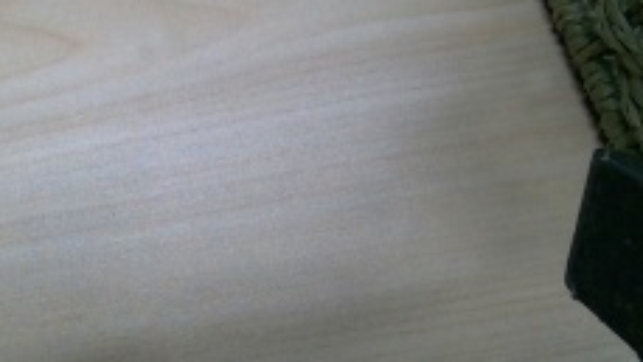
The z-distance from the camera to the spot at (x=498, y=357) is 12.9 cm.
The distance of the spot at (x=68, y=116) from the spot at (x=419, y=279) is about 8.6 cm.
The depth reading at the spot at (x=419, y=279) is 13.2 cm.
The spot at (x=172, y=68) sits 14.2 cm from the camera.
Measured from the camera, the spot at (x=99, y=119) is 13.5 cm away.
